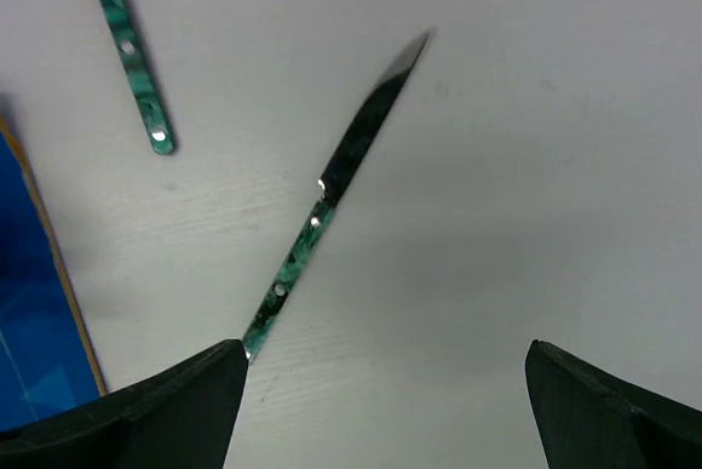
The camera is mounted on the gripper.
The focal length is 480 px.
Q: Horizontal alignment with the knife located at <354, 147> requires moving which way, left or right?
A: left
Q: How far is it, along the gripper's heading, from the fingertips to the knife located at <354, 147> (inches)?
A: 6.7
